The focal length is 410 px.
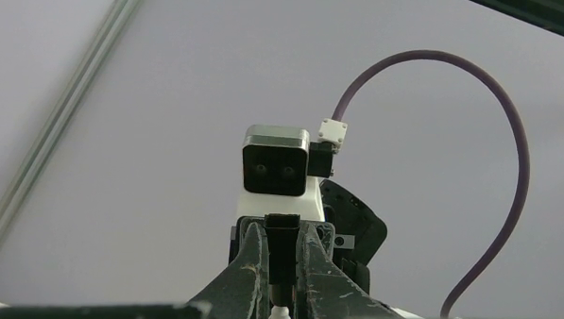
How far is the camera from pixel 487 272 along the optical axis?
0.68m

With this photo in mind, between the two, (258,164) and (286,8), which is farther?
(286,8)

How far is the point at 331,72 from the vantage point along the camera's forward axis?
2.547 ft

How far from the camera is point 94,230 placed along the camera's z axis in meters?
0.78

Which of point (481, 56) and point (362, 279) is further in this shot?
point (481, 56)

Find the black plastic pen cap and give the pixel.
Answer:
[283,245]

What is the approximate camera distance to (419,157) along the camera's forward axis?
72.7 centimetres

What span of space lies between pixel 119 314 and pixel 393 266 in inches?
28.22

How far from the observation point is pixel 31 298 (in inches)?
30.58

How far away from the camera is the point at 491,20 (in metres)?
0.75

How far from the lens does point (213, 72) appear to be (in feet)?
2.65

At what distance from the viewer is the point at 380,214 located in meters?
0.72

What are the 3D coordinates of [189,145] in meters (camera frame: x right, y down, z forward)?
(-0.177, -0.025, 0.788)

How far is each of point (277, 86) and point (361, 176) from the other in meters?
0.23

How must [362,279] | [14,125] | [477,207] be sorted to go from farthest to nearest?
[14,125] → [477,207] → [362,279]

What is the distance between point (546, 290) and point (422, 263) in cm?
20.4

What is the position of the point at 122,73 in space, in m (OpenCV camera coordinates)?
(-0.322, -0.174, 0.833)

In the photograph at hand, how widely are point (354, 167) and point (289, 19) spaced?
0.32 metres
